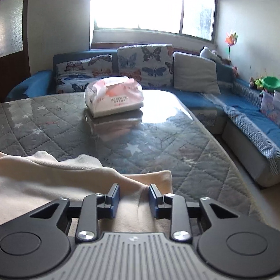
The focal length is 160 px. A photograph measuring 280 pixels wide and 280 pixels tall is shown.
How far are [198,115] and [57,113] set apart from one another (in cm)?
126.8

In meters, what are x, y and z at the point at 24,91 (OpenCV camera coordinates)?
(-0.866, -0.381, 0.967)

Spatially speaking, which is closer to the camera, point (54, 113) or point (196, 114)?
point (54, 113)

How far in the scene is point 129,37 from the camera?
6.885 ft

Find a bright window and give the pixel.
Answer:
[151, 12]

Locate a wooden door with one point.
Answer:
[4, 47]

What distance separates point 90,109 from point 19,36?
2418 millimetres

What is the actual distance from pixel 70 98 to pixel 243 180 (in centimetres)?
45.7

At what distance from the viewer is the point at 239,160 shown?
49.84 inches

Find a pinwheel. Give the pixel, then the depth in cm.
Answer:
(231, 40), 170.3 cm

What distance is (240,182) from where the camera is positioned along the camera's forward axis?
0.683 feet

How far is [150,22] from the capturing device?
213.4cm

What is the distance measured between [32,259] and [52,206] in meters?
0.041

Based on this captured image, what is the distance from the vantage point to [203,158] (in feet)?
0.820

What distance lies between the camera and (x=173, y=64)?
5.576ft

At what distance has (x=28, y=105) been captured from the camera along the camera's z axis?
386 millimetres

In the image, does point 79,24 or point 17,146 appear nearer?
point 17,146

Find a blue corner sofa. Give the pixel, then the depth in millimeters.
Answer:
[243, 106], 1493 millimeters

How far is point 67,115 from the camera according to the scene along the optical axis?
13.42 inches

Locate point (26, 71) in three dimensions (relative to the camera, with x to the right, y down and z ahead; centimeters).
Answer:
(-141.9, -89.6, 155.4)

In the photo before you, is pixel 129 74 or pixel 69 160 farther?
pixel 129 74
